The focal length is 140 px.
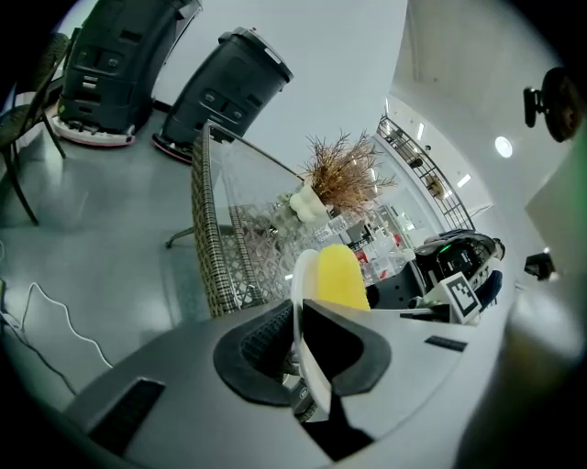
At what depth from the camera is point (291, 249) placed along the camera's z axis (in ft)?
1.026

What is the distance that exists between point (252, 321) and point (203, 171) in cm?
24.0

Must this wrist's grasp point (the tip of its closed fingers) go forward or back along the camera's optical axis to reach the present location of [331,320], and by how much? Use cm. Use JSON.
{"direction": "back", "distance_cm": 3.8}

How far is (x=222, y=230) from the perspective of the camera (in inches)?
7.38

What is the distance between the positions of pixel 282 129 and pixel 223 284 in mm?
2245

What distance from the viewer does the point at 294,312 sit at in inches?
3.88

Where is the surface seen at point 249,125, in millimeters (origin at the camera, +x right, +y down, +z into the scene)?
(-380, -877, 933)

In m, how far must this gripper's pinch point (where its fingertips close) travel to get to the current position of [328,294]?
0.032

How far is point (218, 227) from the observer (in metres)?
0.177

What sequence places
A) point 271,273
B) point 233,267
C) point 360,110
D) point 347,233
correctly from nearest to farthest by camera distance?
point 233,267, point 271,273, point 347,233, point 360,110

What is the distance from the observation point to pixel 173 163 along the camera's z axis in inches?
31.28

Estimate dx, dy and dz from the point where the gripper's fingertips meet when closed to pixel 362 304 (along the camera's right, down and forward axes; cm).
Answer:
(6.1, 2.1, 1.6)

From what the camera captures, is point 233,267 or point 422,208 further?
point 422,208

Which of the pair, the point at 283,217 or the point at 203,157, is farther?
the point at 283,217

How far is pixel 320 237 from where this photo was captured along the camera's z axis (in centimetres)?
48.7

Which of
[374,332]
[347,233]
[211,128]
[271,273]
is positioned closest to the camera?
[374,332]

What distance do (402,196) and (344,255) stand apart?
5.113m

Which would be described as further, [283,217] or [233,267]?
[283,217]

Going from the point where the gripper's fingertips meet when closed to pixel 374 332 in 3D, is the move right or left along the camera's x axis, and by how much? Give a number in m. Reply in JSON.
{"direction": "right", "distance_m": 0.032}

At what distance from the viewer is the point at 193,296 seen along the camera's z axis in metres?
0.577

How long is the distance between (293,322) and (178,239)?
2.821 feet

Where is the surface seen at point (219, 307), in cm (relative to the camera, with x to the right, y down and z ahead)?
(-8.8, 8.7, 13.8)

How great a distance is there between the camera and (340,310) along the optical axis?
8.1cm

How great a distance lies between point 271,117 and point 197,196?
1.969 metres

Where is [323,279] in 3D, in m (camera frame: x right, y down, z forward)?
(0.028, 0.047, 0.134)

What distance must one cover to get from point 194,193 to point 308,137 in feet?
8.049

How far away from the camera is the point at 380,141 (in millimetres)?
3856
